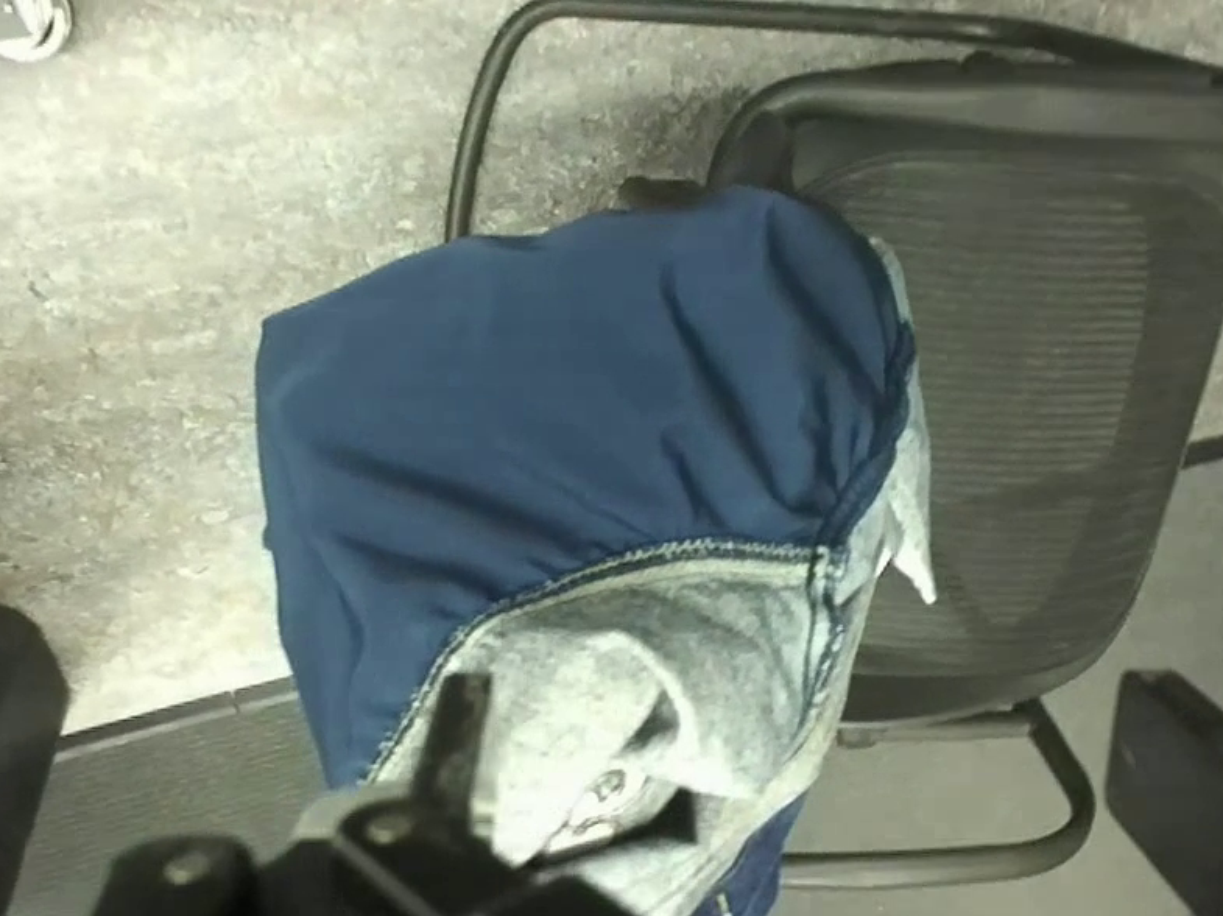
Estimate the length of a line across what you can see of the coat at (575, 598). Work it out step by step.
True size ≈ 25.8 cm
Opposite edges: (282, 645), (930, 543)
Size in the image = sqrt((930 - 282)^2 + (645 - 543)^2) = 656 px
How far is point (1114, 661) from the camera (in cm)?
165.4
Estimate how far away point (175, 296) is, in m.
1.281
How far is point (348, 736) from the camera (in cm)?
36.8
